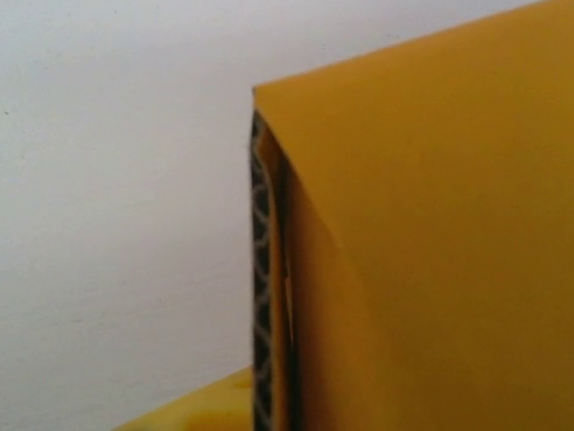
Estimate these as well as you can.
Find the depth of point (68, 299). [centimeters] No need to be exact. 16 centimeters or so.
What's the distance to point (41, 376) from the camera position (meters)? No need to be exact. 0.14 meters or so.
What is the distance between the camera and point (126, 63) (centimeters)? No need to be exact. Estimated at 20 centimeters.
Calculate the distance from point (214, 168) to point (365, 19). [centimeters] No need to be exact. It's about 11 centimeters.
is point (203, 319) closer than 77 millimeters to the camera no
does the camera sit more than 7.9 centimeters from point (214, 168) yes
